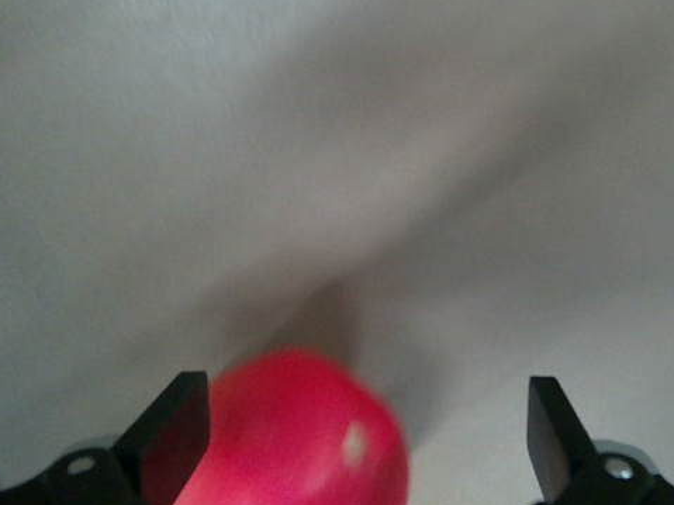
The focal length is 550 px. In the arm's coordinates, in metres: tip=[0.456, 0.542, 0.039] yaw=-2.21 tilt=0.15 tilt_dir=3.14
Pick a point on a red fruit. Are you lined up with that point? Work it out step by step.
Red fruit: pixel (307, 449)
Where the gripper would land: (368, 319)
Gap right in the image ≈ -0.020 m
Gap up in the image ≈ -0.016 m
Image right, in the arm's axes = (cos(yaw), sin(yaw)) = (cos(-2.21), sin(-2.21)) = (-0.597, -0.803)
Image up, in the arm's axes = (-sin(yaw), cos(yaw)) = (0.803, -0.597)
Move = gap right * image right + gap up * image up = -0.020 * (-0.597, -0.803) + (-0.016) * (0.803, -0.597) = (-0.001, 0.026) m
New position = tip + move = (0.456, 0.542) + (-0.001, 0.026) = (0.455, 0.568) m
Distance to move = sqrt((-0.001)^2 + 0.026^2) = 0.026 m
Lined up (within 0.02 m)? 0.026 >= 0.02, so no
